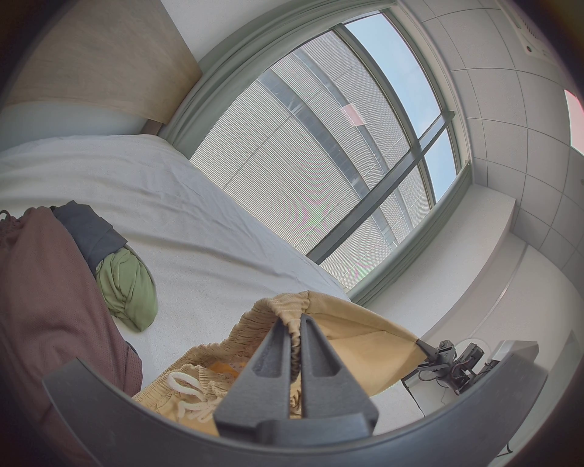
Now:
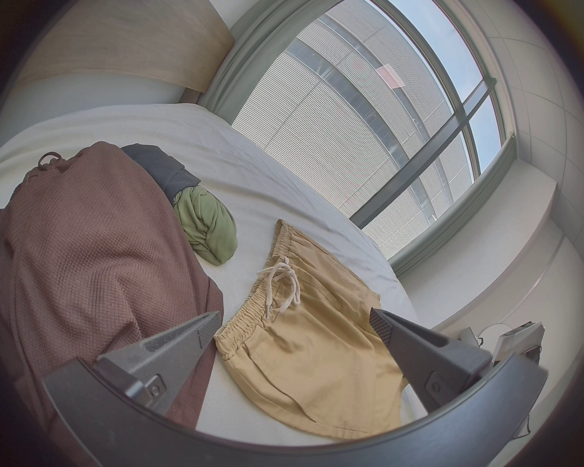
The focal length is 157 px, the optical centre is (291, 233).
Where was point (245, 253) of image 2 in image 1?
[167, 317]
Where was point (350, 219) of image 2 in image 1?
[310, 253]
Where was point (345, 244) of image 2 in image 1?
[294, 288]
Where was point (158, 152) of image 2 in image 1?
[89, 213]
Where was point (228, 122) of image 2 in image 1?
[186, 156]
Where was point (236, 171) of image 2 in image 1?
[176, 220]
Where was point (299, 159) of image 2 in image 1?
[256, 197]
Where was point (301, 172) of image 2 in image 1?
[258, 210]
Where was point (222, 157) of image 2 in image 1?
[164, 202]
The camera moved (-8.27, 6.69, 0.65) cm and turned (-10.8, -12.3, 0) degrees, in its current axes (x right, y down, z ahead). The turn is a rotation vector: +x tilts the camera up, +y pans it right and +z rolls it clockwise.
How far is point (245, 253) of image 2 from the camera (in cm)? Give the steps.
Same point in image 1: (167, 317)
Lens distortion: too large to triangulate
Estimated depth ≈ 26.9 cm
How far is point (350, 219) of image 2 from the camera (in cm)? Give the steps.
Same point in image 1: (310, 253)
Lens distortion: small
Corrected for the turn = (310, 253) rotated by (10.8, 12.3, 0) degrees = (346, 223)
Parallax in x = 346 − 350 = -4 px, too small to triangulate
Estimated depth ≈ 149.6 cm
